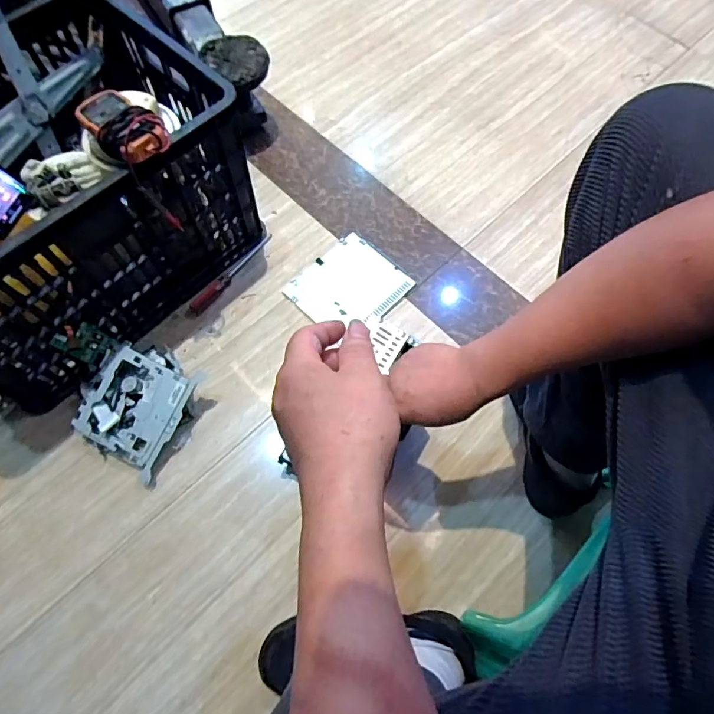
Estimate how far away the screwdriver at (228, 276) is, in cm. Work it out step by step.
Edges: (186, 316), (270, 237)
Actual size across the view ≈ 19.7 cm
Apparent size = √((270 − 186)² + (316 − 237)²) = 115 px
Focal length ≈ 460 px
Depth = focal length × actual size / apparent size = 460 × 19.7 / 115 = 78.8 cm
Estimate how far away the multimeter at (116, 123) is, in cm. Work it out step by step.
Edges: (81, 138), (170, 138)
Actual size across the view ≈ 10.2 cm
Apparent size = 170 − 81 = 89 px
Depth = focal length × actual size / apparent size = 460 × 10.2 / 89 = 52.7 cm
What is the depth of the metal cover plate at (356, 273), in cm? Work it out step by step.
Edges: (313, 321), (380, 254)
Actual size across the view ≈ 16.4 cm
Apparent size = √((380 − 313)² + (321 − 254)²) = 95 px
Depth = focal length × actual size / apparent size = 460 × 16.4 / 95 = 79.4 cm
